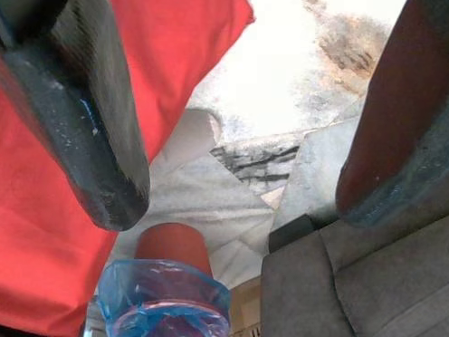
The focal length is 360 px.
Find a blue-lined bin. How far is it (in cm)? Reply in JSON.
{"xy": [163, 304], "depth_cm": 75.1}
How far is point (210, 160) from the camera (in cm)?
81.7
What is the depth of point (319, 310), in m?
0.773
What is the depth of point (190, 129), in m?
0.713
